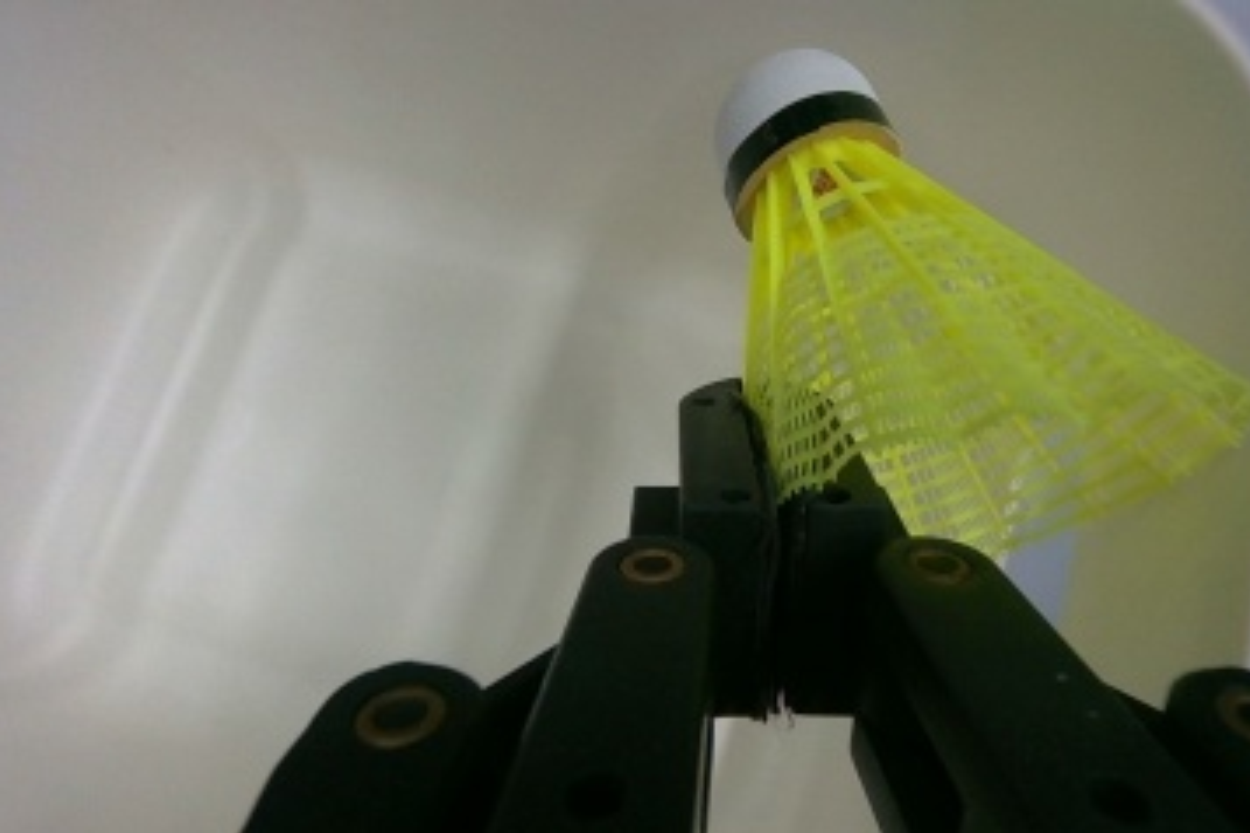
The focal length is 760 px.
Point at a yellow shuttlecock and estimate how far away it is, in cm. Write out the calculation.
Location: (950, 362)
Endpoints: (807, 489), (1012, 232)
Size in the image = sqrt((1012 - 807)^2 + (489 - 232)^2) = 329 px
True size ≈ 4.0 cm
Depth = focal length * true size / size in the image = 760 * 4.0 / 329 = 9.2 cm
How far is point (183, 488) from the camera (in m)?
0.23
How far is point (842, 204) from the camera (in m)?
0.10
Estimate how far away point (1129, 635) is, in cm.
23.1
